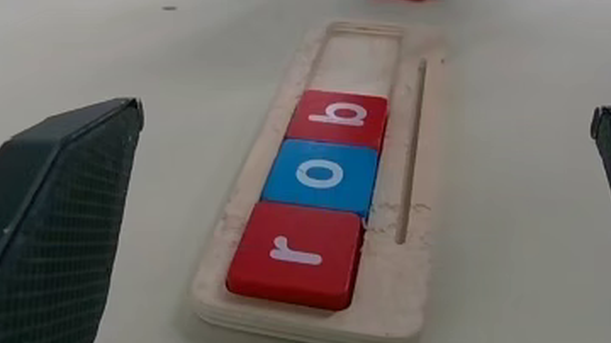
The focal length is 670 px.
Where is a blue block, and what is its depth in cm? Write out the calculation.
Location: (325, 175)
Endpoints: (274, 166), (373, 184)
Apparent size = √((373 − 274)² + (184 − 166)²) = 101 px
Real size ≈ 3.5 cm
Depth = focal length × real size ÷ apparent size = 670 × 3.5 ÷ 101 = 23.2 cm
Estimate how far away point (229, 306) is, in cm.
19.0
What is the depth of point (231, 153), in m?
0.263
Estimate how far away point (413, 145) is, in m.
0.256
